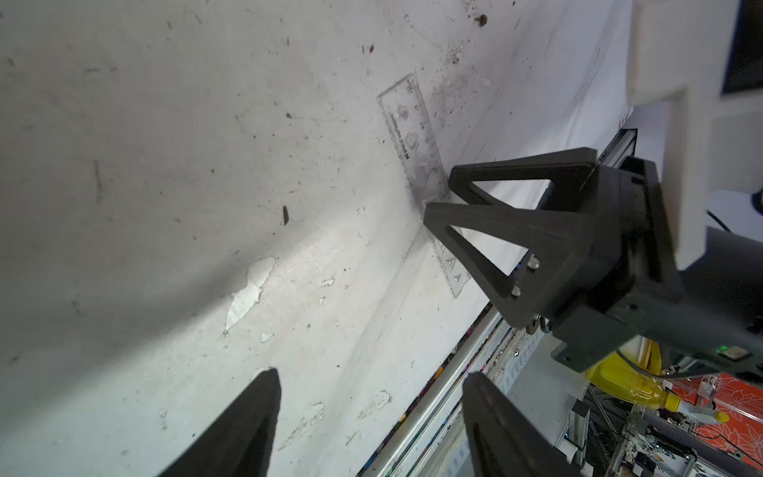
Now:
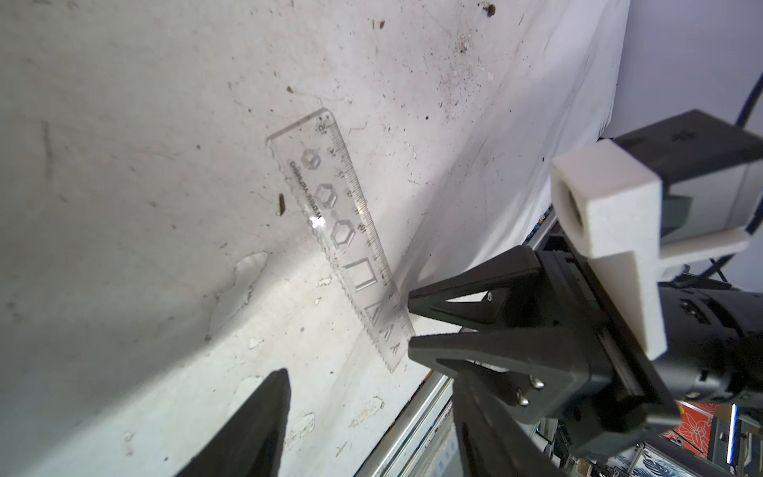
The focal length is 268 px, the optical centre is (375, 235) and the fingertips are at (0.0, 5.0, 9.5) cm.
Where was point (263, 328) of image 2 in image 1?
[273, 324]
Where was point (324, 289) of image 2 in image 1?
[327, 289]
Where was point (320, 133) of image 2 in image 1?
[317, 150]
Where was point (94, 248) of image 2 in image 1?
[133, 257]
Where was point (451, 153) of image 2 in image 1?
[448, 158]
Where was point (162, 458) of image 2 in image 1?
[190, 434]
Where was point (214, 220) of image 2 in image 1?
[227, 231]
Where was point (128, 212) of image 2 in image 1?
[158, 227]
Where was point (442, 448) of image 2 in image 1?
[456, 446]
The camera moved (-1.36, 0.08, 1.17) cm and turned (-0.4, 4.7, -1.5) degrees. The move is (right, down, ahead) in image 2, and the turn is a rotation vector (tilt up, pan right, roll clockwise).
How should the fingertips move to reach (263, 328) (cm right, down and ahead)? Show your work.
In image 1: (273, 324)
Lens distortion: small
With the camera's turn undone = (273, 324) rotated by (0.4, -4.7, 1.5) degrees = (245, 322)
Disparity in x = 245 - 263 = -18 px
Pixels from centre = 245 - 375 = -130 px
Depth = (focal length * move right - pixels from centre * move ahead) / disparity = (268 * (-1.36) - (-130) * 1.17) / (-18) = (-364.48 - (-152.1)) / (-18) = -212.38 / (-18) = 11.8 cm
Right of the camera: about -4.9 cm
Down from the camera: about 3.9 cm
From the fingertips = (right, down, depth) - fingertips = (-4.9, 3.9, 11.8) - (0.0, 5.0, 9.5) = (-4.9, -1.1, 2.3) cm
Between the fingers? no
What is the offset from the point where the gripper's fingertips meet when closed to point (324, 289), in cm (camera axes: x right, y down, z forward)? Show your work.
In image 1: (327, 289)
Lens distortion: small
With the camera's turn undone = (327, 289) rotated by (0.4, -4.7, 1.5) degrees = (303, 286)
Disparity in x = 303 - 324 = -21 px
Pixels from centre = 303 - 375 = -72 px
Depth = (focal length * move right - pixels from centre * move ahead) / disparity = (268 * (-1.36) - (-72) * 1.17) / (-21) = (-364.48 - (-84.24)) / (-21) = -280.24 / (-21) = 13.3 cm
Right of the camera: about -2.5 cm
Down from the camera: about 2.5 cm
From the fingertips = (right, down, depth) - fingertips = (-2.5, 2.5, 13.3) - (0.0, 5.0, 9.5) = (-2.5, -2.5, 3.8) cm
Between the fingers? no
